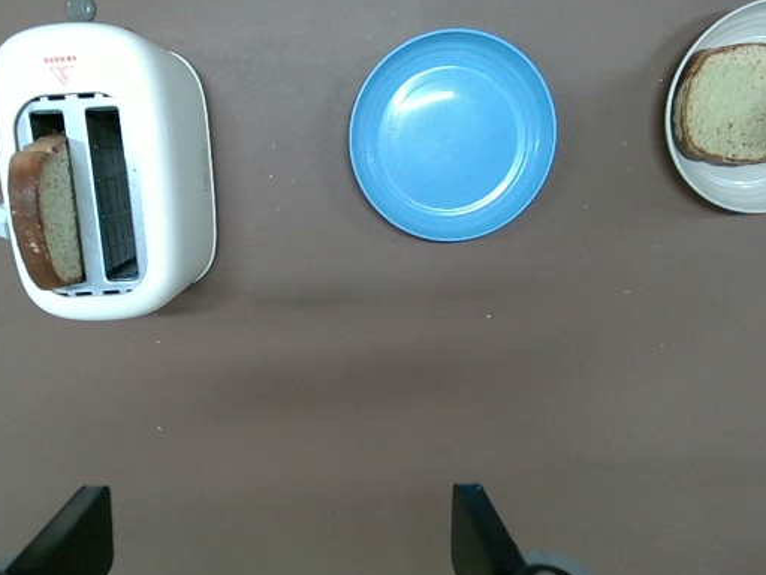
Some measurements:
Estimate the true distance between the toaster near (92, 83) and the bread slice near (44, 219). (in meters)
0.105 m
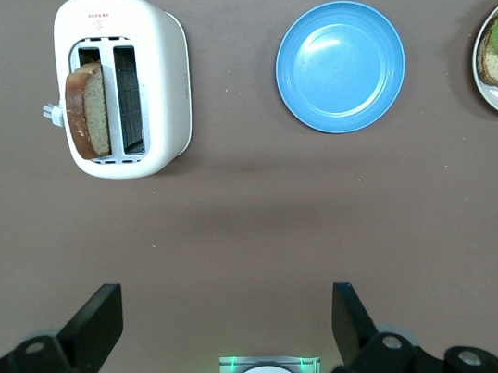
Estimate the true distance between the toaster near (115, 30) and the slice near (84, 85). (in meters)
0.077 m
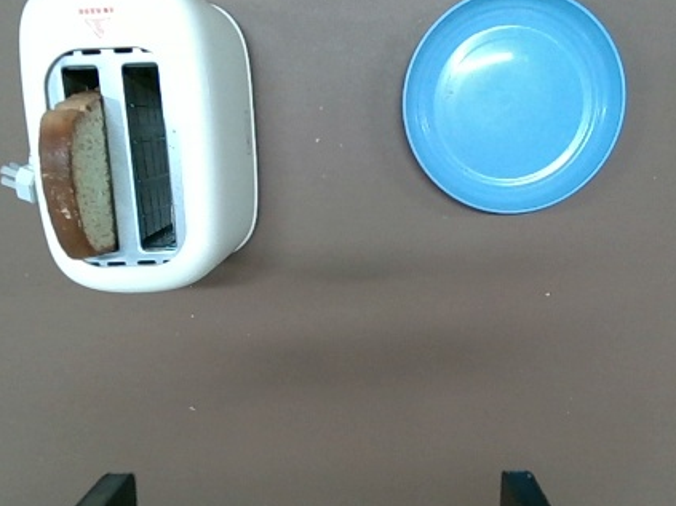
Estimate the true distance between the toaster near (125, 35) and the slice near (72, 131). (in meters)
0.077 m
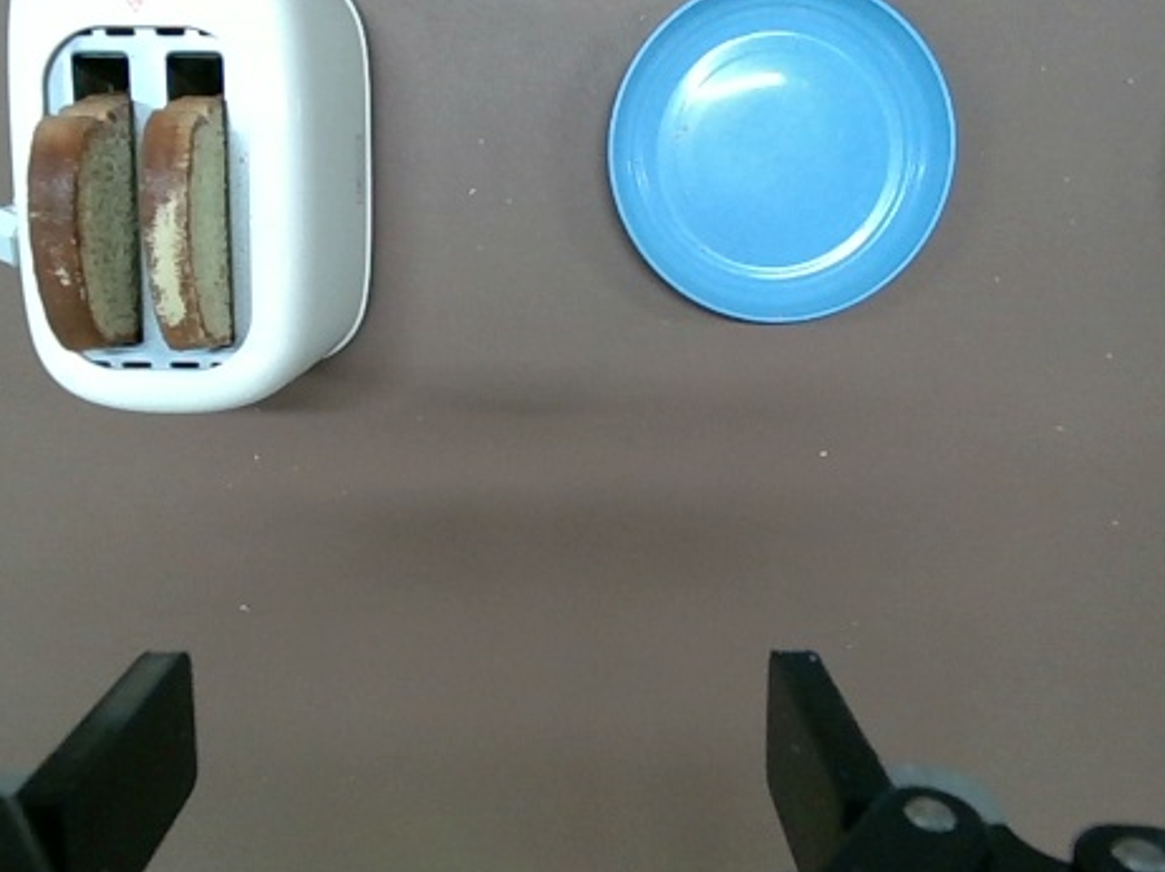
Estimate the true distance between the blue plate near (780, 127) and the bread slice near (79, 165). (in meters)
0.372 m
